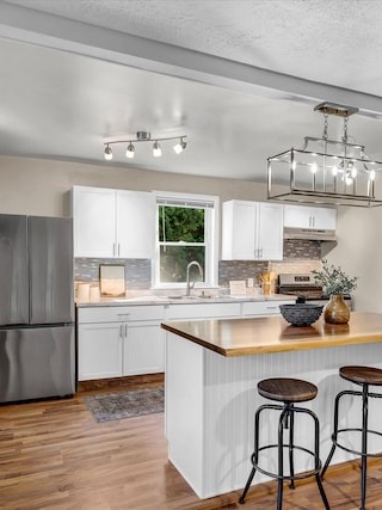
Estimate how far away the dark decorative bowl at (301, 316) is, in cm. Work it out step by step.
Edge pixels: (279, 311), (322, 311)
Physical size ~ 29.4 cm
Apparent size = 322 - 279 = 43 px
Focal length ~ 420 px
Depth = focal length * physical size / apparent size = 420 * 29.4 / 43 = 287.2 cm
